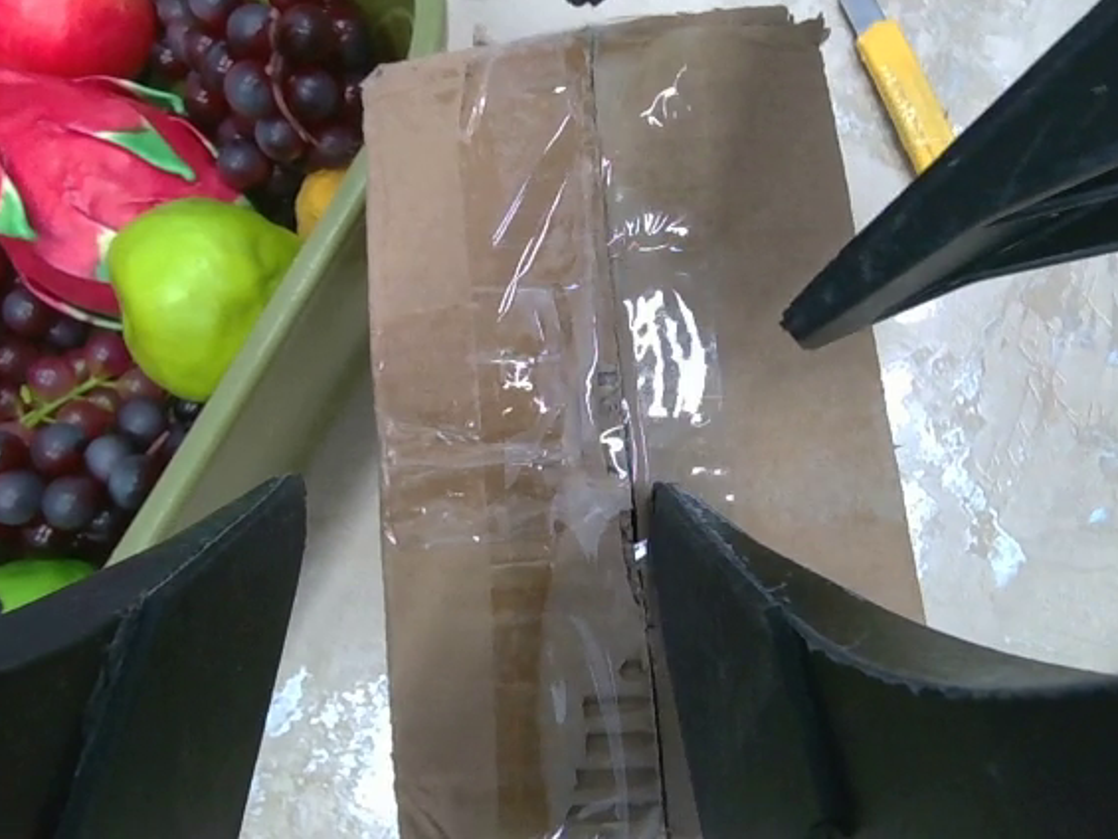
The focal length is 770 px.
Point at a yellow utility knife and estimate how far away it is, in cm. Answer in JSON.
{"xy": [921, 121], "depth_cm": 37.8}
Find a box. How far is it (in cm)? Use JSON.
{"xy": [604, 204], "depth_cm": 16.3}
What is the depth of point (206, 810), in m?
0.101
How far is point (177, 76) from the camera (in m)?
0.363
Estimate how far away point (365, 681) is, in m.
0.354
